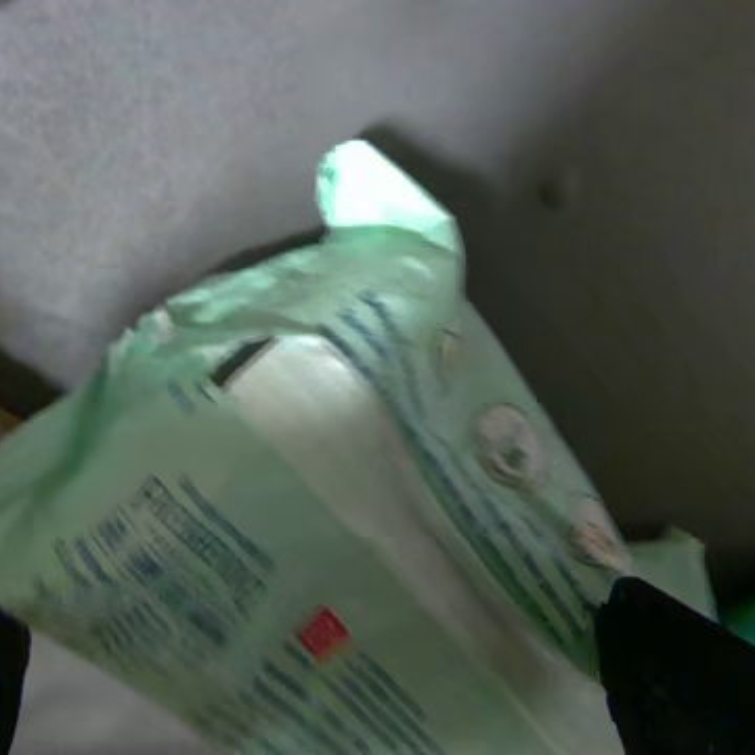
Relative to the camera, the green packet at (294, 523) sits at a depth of 77 millimetres.
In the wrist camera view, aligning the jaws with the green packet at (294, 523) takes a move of 0 millimetres to the left and 24 millimetres up.
